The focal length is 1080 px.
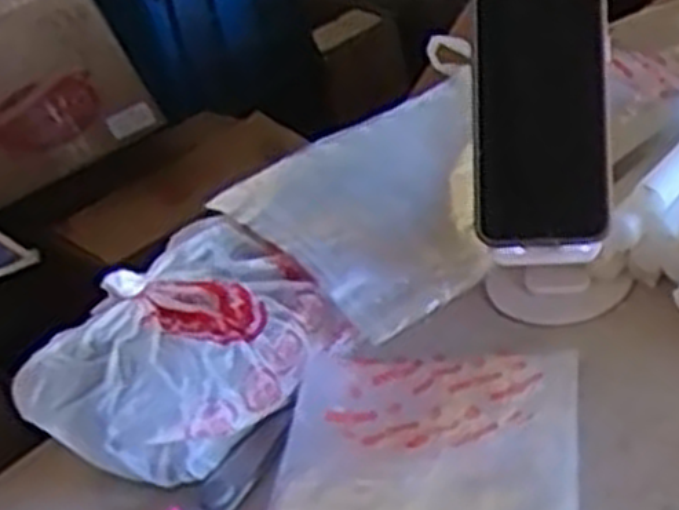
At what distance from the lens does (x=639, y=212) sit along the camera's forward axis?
25.14 inches

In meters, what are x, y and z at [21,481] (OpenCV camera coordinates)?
(-0.166, 0.122, 0.655)

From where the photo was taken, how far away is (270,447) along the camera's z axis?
626mm

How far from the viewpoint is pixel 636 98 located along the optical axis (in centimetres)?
78.5

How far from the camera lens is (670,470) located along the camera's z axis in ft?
1.785

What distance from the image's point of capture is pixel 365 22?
2.509 meters

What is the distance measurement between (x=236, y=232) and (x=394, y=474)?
7.33 inches

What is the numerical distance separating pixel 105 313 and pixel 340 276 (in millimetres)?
126

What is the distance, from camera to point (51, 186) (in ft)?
5.486

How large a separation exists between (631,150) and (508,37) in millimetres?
154

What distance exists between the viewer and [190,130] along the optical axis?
71.77 inches

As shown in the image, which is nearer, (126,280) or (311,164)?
(126,280)

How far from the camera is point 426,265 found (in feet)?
2.172

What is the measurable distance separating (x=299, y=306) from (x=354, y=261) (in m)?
0.041

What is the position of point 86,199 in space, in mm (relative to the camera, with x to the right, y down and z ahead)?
(-357, -85, 1721)

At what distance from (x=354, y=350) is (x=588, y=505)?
0.607 feet

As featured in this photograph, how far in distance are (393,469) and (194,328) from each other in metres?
0.135

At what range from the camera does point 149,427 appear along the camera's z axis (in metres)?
0.590

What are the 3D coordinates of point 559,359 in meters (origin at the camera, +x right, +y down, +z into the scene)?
(0.126, 0.061, 0.618)

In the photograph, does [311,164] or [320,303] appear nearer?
[320,303]
